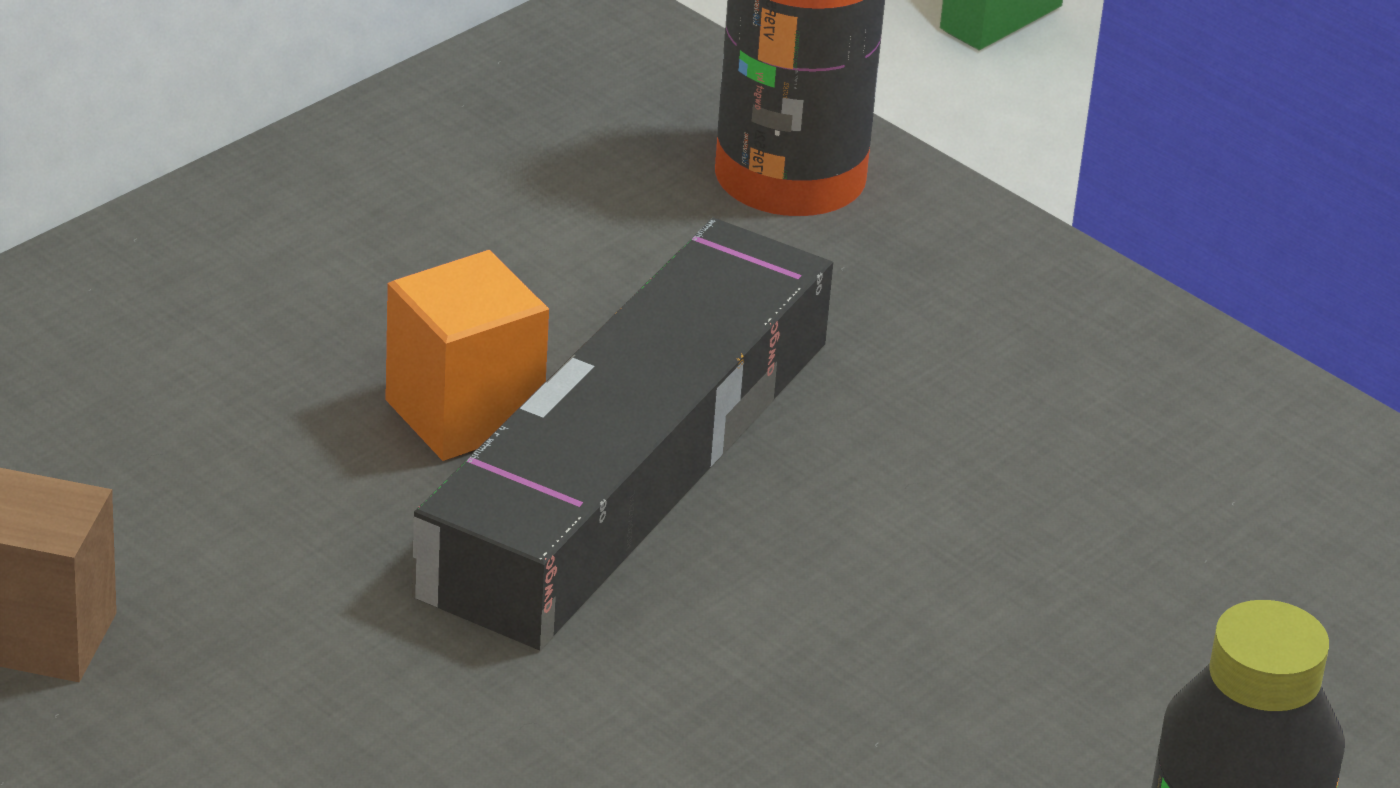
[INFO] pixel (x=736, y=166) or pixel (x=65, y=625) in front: pixel (x=65, y=625)
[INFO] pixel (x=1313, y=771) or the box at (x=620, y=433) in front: pixel (x=1313, y=771)
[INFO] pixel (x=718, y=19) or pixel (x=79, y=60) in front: pixel (x=79, y=60)
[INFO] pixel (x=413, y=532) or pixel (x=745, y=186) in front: pixel (x=413, y=532)
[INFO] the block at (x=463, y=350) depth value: 1.27 m
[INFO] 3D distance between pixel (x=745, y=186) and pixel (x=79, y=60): 0.23 m
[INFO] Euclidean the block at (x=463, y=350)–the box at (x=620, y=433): 0.06 m
